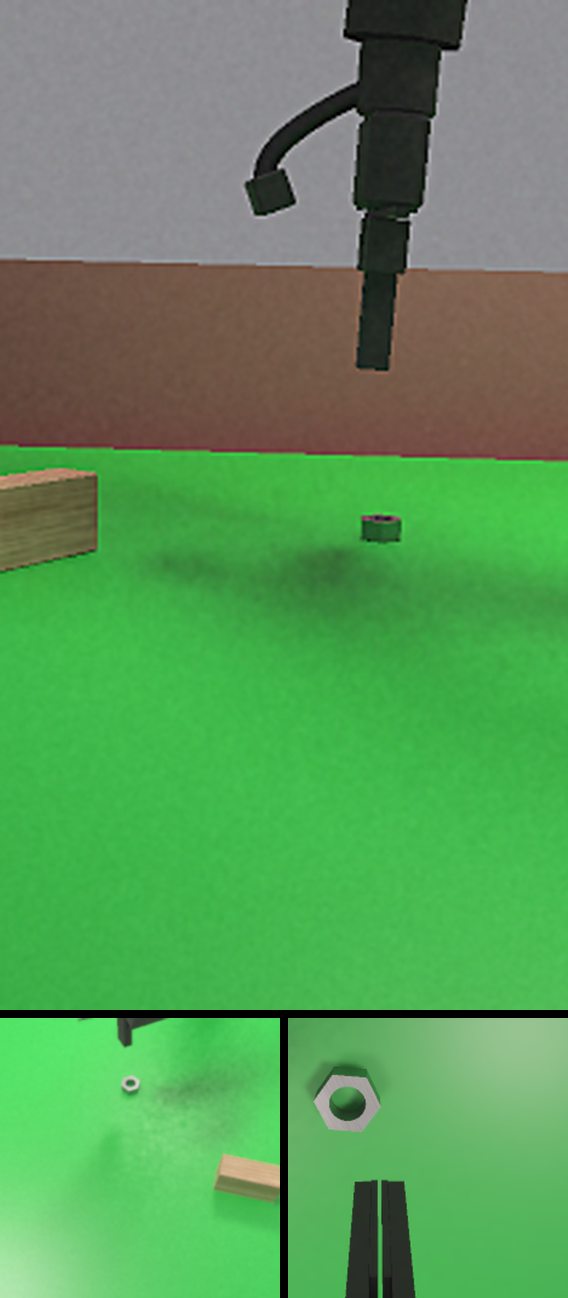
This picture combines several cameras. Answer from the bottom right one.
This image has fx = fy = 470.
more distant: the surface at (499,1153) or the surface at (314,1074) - the surface at (499,1153)
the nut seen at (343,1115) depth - 0.210 meters
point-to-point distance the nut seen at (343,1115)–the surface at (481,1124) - 0.068 meters
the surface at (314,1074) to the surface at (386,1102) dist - 0.036 meters
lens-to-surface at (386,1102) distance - 0.218 meters
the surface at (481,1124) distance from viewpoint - 0.229 meters
